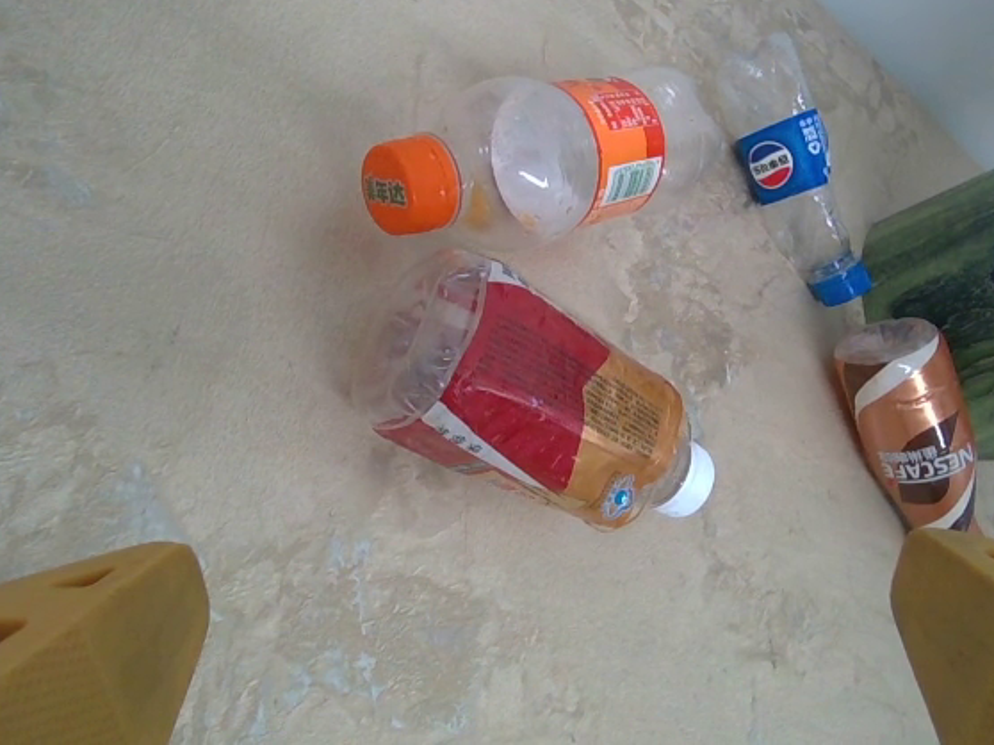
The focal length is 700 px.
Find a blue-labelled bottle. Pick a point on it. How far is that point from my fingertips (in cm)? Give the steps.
Where the fingertips would meet: at (542, 566), depth ≈ 9.4 cm
Blue-labelled bottle: at (770, 116), depth ≈ 39.0 cm
Forward = object depth - fingertip depth = 39.0 - 9.4 = 29.6 cm
Right of the fingertips ≈ 13.1 cm
Down from the fingertips ≈ -14.5 cm
Total distance = √(forward² + right² + down²) = √(29.6² + 13.1² + (-14.5)²) = 35.5 cm
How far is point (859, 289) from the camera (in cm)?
40.7
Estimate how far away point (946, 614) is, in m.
0.08
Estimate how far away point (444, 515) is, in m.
0.23
